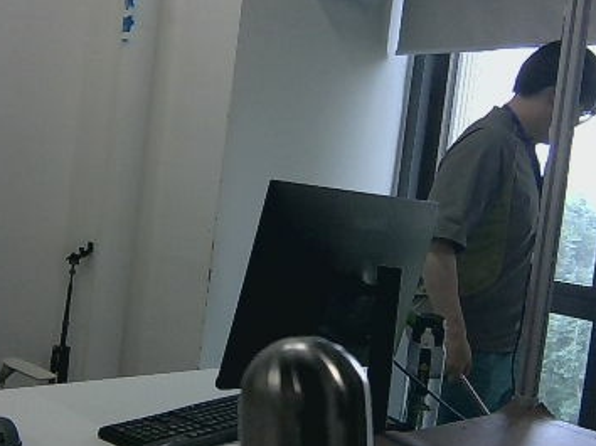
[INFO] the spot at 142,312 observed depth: 260.9 cm
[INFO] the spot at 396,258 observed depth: 134.2 cm
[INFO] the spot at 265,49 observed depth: 249.5 cm
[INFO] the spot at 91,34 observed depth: 271.9 cm
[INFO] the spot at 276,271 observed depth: 112.5 cm
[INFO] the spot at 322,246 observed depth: 118.9 cm
